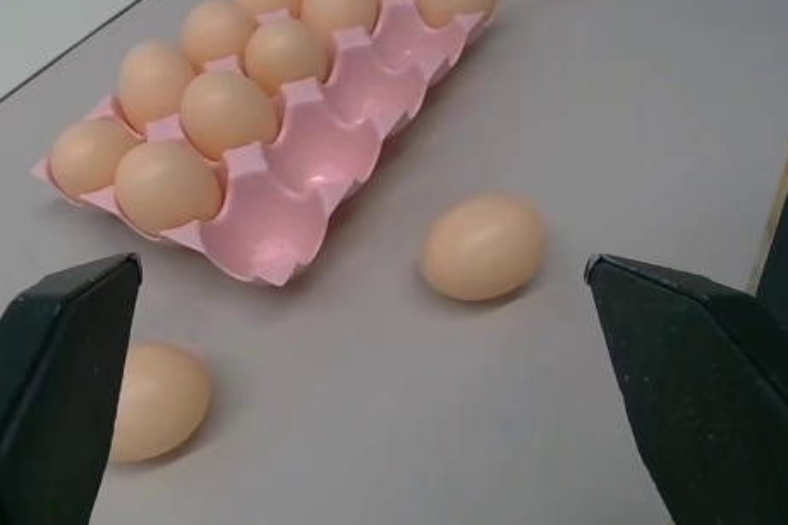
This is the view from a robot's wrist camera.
From the viewpoint of this photo, the pale tan egg at (165, 184) is ten inches away.
